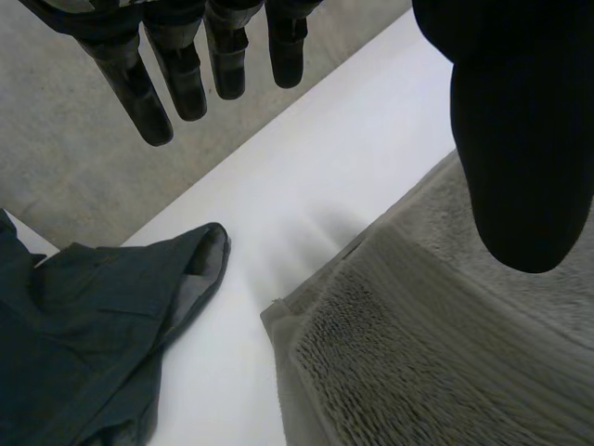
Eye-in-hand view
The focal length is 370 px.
| point (254, 180)/point (157, 169) farther from lens | point (157, 169) |
| true distance point (46, 280) to point (157, 169) | 29 cm |
| point (342, 238) observed depth | 26 cm |
| distance camera to point (336, 147) | 39 cm |
| estimated depth of point (131, 301) | 28 cm |
| point (326, 73) to point (254, 180) dist | 29 cm |
| point (326, 73) distance from lens | 63 cm |
